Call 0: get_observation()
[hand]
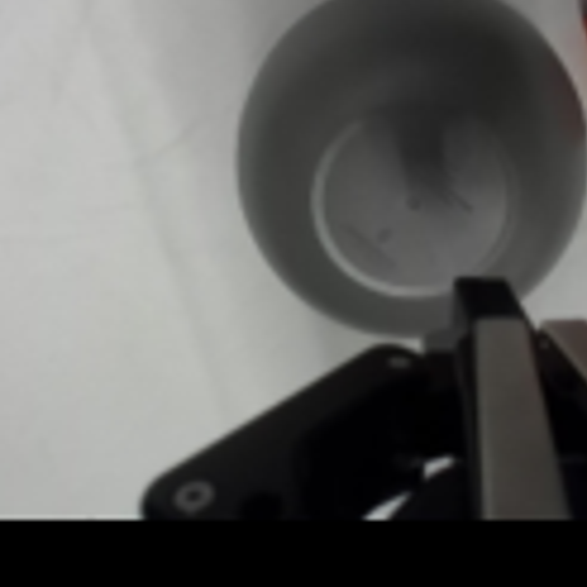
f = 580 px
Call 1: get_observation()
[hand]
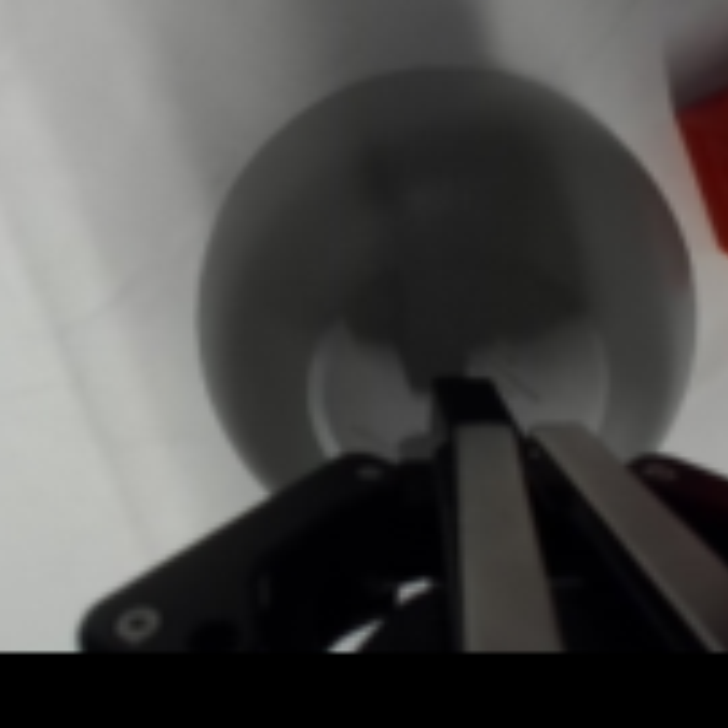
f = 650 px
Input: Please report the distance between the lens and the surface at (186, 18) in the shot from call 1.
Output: About 19.9 cm
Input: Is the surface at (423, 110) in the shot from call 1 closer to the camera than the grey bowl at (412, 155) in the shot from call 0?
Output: Yes
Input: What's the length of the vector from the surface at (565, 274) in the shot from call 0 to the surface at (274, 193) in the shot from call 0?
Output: About 16.1 cm
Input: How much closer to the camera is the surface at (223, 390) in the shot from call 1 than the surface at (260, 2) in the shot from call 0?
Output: 5.9 cm
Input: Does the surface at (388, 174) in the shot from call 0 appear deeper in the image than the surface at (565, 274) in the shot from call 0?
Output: No
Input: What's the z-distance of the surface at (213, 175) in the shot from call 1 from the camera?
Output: About 21.7 cm
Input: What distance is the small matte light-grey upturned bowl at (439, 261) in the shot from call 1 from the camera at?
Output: About 16.7 cm
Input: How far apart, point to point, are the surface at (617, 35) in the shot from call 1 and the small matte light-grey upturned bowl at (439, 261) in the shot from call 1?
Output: About 10.4 cm
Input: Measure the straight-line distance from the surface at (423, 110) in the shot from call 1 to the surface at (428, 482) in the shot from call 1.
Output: About 11.0 cm
